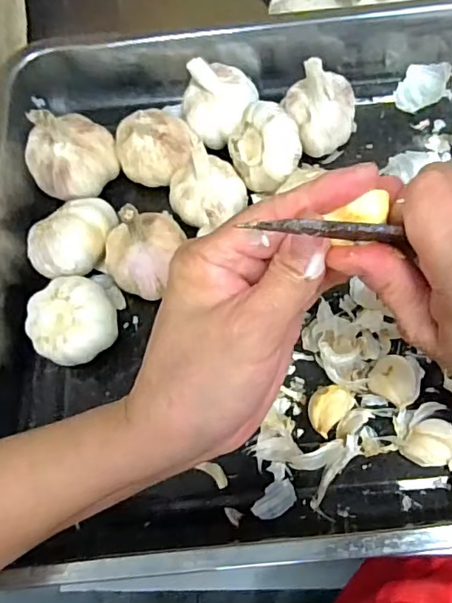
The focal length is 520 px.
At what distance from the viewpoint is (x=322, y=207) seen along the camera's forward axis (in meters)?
0.20

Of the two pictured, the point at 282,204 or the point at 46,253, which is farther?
the point at 46,253

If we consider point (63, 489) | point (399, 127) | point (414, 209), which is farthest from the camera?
point (399, 127)

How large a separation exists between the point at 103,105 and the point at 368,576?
1.728 ft

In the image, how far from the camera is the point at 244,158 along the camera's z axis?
15.94 inches

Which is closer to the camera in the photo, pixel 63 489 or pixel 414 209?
pixel 414 209

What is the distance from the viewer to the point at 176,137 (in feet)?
1.36

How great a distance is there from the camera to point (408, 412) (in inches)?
12.38

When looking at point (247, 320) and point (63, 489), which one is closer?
point (247, 320)

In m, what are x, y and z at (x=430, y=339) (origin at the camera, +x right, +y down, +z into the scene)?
(0.087, 0.016, 0.209)

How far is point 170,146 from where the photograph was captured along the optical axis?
413mm

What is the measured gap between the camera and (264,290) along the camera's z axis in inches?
8.20

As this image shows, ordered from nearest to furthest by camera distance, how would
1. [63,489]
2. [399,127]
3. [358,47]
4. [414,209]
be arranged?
1. [414,209]
2. [63,489]
3. [399,127]
4. [358,47]

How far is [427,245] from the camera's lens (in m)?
0.18

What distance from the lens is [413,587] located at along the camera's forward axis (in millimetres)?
392

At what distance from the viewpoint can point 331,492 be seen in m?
0.30

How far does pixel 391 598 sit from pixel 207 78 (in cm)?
43.9

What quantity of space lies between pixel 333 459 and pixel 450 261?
173 millimetres

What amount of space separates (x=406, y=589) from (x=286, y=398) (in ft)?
0.72

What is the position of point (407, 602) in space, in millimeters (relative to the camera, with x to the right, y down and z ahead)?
(153, 257, 387)

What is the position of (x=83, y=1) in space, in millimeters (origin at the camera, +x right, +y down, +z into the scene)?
(-155, -341, 722)

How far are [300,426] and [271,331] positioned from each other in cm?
14.9

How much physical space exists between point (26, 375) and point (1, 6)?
316 mm
